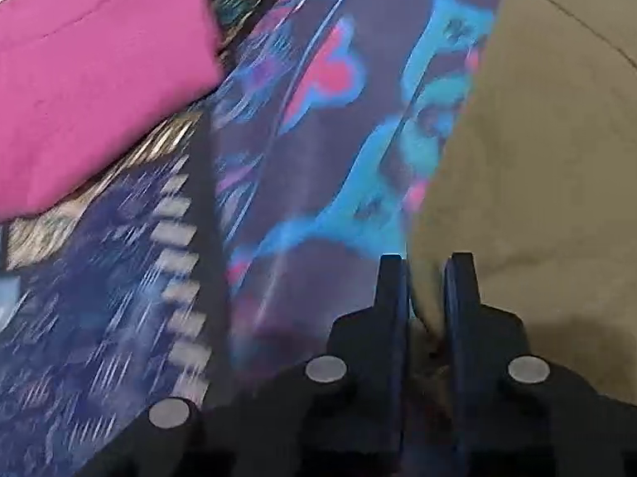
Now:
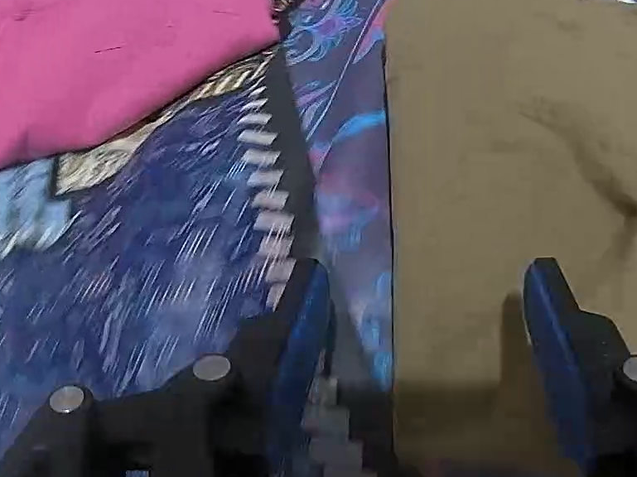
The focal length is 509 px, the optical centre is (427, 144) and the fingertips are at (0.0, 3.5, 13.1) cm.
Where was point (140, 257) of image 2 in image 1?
[67, 373]
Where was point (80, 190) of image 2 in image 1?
[29, 266]
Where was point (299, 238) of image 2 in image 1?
[217, 388]
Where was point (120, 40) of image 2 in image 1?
[60, 90]
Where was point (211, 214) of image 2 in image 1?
[125, 335]
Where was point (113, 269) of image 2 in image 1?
[49, 377]
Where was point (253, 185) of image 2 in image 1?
[169, 300]
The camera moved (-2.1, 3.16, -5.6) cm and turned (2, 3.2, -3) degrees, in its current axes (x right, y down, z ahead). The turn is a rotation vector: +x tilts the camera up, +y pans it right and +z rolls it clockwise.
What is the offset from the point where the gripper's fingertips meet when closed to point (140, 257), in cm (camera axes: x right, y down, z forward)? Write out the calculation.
Same point in image 1: (67, 373)
Lens distortion: too large to triangulate
Estimated depth ≈ 17.6 cm
Right of the camera ≈ -11.4 cm
Down from the camera ≈ 4.5 cm
From the fingertips = (right, down, depth) − fingertips = (-11.4, 4.5, 17.6) − (0.0, 3.5, 13.1) = (-11.4, 1.0, 4.5) cm
Would closing now pinch that exact spot? no
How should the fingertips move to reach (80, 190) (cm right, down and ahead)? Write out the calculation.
Same point in image 1: (29, 266)
Lens distortion: too large to triangulate
Estimated depth ≈ 23.7 cm
Right of the camera ≈ -19.5 cm
Down from the camera ≈ 2.6 cm
From the fingertips = (right, down, depth) − fingertips = (-19.5, 2.6, 23.7) − (0.0, 3.5, 13.1) = (-19.5, -0.9, 10.6) cm
Would closing now pinch that exact spot? no
